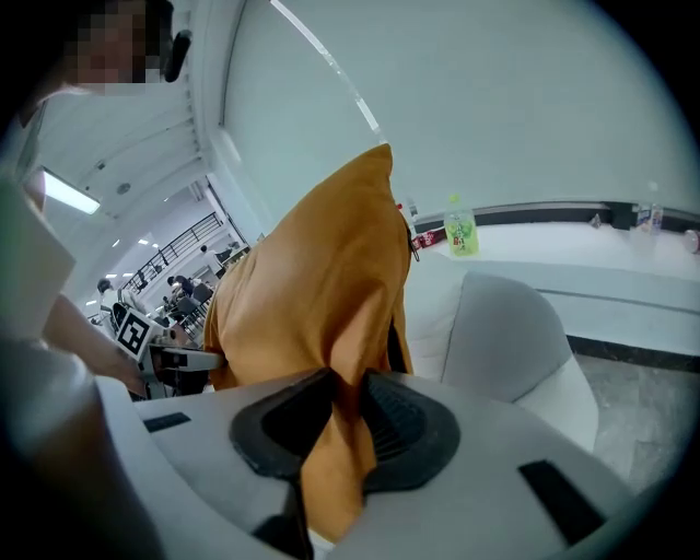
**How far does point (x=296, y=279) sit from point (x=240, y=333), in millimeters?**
96 mm

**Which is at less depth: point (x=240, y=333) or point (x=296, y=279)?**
point (x=296, y=279)

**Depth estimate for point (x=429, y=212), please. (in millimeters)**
673 mm

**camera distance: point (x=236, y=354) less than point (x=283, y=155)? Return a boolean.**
true

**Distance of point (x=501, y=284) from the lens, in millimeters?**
264 mm

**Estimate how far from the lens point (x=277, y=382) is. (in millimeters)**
76 mm

